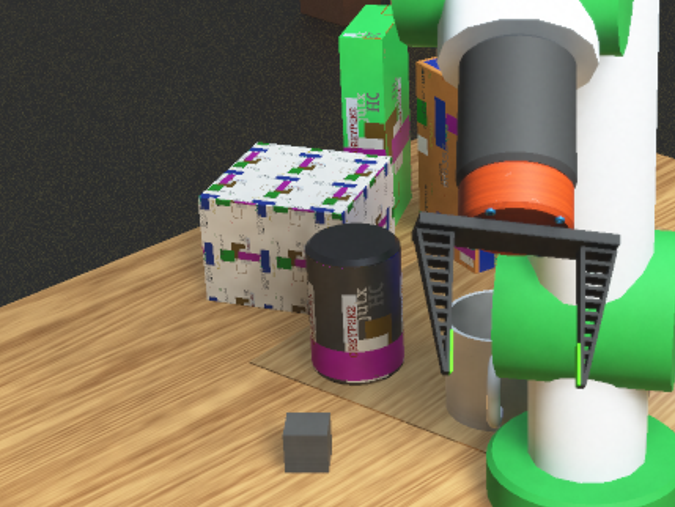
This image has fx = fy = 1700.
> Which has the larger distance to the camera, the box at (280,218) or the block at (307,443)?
The box
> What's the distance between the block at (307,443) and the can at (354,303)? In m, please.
0.13 m
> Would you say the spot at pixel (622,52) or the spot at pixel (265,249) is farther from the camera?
The spot at pixel (265,249)
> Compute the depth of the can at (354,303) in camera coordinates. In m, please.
1.30 m
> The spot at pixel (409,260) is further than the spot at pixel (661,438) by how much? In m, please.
0.35 m
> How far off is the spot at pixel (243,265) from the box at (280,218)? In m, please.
0.06 m
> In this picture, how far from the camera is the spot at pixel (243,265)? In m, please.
1.45 m
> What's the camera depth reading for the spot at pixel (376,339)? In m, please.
1.32 m
